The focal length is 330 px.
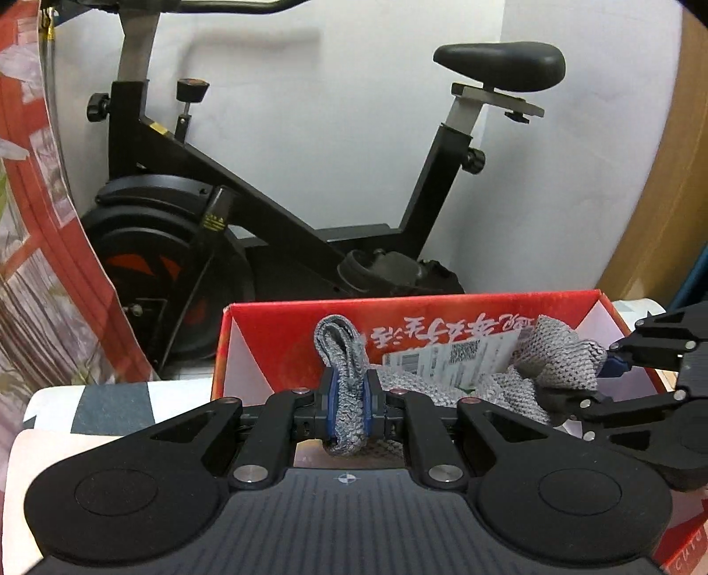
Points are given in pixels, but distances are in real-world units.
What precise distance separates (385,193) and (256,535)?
929mm

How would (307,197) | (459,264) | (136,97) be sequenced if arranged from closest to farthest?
(136,97), (307,197), (459,264)

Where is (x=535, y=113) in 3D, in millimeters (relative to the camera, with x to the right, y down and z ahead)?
(375, -372, 511)

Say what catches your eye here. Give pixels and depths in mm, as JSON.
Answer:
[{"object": "grey knit cloth", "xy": [343, 354], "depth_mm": 150}]

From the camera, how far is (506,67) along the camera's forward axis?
399 mm

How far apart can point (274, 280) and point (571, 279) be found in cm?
64.5

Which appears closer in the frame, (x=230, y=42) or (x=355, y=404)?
(x=355, y=404)

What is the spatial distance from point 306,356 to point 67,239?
0.41 m

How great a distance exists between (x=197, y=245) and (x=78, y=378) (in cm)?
32.1

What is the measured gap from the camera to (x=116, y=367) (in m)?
0.46

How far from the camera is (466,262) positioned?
1040mm

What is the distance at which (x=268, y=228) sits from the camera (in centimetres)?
60.7

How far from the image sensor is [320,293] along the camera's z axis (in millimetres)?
757

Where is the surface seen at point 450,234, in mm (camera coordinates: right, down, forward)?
(338, -216, 1057)

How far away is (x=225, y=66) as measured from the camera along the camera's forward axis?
591 mm

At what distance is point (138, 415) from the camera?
0.843 ft

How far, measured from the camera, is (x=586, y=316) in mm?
245
